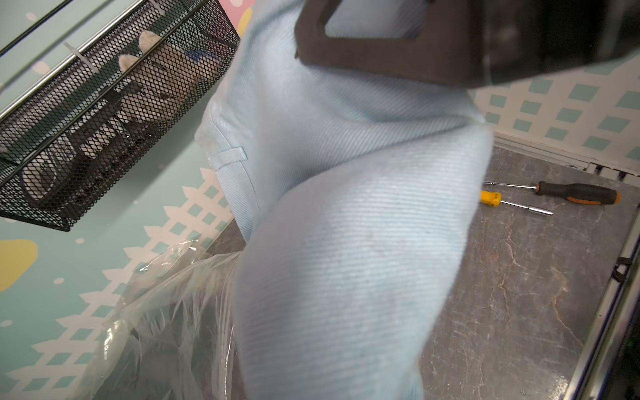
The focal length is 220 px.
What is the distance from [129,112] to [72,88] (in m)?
0.150

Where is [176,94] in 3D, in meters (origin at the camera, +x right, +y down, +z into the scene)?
(-0.215, -0.138, 0.329)

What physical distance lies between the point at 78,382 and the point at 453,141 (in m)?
0.928

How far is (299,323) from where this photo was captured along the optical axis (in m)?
0.067

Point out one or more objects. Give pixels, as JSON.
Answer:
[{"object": "blue cloth", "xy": [346, 207]}]

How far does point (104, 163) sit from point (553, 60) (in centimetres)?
42.9

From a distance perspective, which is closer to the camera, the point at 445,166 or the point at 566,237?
the point at 445,166

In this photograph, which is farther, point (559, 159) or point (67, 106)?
point (559, 159)

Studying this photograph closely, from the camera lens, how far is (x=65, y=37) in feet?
1.117

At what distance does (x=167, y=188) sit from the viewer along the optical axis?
0.534m

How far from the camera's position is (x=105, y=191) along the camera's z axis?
0.314m

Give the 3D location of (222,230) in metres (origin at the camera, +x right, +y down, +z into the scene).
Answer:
(-0.306, 0.102, 0.684)

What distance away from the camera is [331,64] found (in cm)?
8.4

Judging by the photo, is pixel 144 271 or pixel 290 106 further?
pixel 144 271

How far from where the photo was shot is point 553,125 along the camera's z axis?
46.1 centimetres

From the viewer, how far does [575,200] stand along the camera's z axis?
1.255 ft

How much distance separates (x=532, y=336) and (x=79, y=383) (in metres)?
0.961

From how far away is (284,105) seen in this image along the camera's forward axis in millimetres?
113
